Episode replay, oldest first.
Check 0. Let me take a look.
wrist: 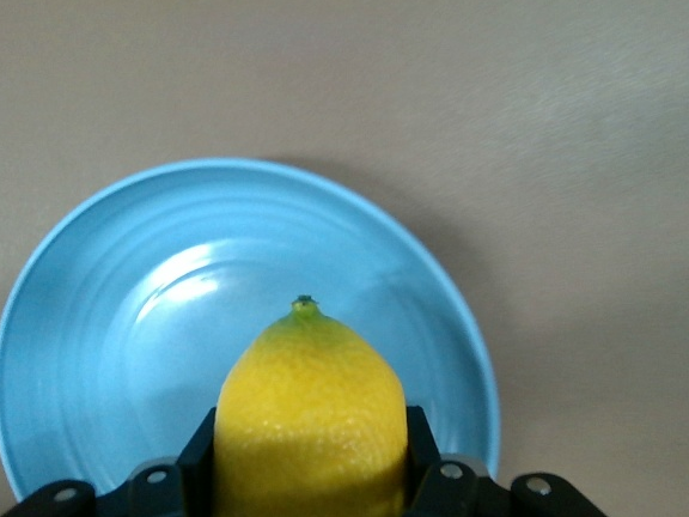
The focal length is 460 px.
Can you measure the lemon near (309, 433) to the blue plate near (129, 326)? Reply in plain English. About 11.6cm, straight-line.
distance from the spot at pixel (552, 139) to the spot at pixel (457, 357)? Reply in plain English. Roughly 8.8cm.
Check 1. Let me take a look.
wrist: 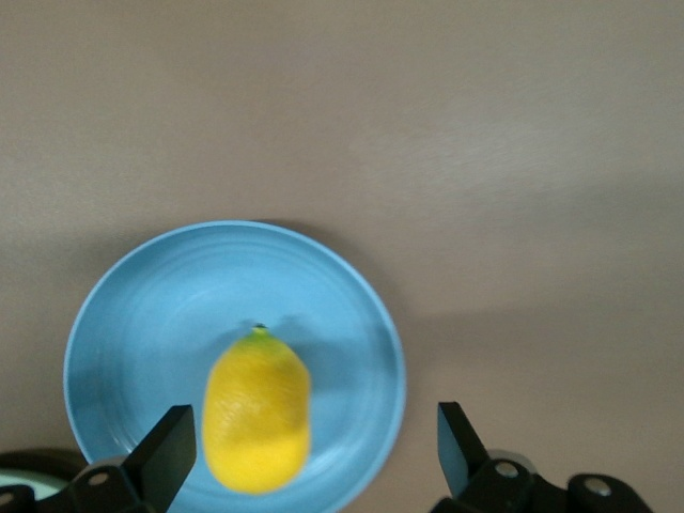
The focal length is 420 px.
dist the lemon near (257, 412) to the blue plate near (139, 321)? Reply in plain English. They're about 9.7cm apart.
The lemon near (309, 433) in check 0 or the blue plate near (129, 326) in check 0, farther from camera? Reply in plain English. The blue plate, it's more distant.
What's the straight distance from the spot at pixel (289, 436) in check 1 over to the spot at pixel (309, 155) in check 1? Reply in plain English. About 16.1cm apart.
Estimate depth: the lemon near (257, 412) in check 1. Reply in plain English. I'd estimate 20.8cm.
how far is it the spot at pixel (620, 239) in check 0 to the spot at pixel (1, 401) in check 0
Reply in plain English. Roughly 25.2cm.
